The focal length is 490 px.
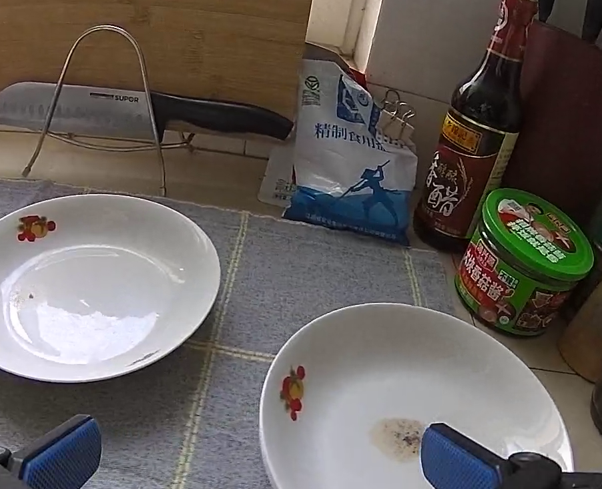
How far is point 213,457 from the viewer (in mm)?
242

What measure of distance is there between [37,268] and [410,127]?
336 mm

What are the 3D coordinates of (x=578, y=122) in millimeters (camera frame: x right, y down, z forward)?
(246, -114, 384)

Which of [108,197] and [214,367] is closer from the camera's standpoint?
[214,367]

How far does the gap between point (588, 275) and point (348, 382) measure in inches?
9.56

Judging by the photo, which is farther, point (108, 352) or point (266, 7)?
point (266, 7)

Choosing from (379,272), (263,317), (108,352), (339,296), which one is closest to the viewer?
(108,352)

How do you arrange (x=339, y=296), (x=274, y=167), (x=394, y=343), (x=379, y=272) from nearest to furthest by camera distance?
(x=394, y=343), (x=339, y=296), (x=379, y=272), (x=274, y=167)

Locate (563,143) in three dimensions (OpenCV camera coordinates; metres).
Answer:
(0.235, -0.096, 0.397)

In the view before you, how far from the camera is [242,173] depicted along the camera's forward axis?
504 millimetres

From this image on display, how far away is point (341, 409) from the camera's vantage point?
0.913 ft

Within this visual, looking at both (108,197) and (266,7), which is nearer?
(108,197)

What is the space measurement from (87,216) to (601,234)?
418 mm

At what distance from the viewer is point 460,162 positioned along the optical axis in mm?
408

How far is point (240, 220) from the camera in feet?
1.401

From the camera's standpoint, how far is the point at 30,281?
0.310 metres

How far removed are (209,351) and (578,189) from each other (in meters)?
0.361

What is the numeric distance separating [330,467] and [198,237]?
0.589 ft

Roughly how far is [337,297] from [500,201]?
0.157 m

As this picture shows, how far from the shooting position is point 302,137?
44.5 cm

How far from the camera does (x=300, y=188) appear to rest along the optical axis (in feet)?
1.454

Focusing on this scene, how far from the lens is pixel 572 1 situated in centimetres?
40.1

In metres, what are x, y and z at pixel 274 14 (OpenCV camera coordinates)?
(-0.020, -0.209, 0.418)
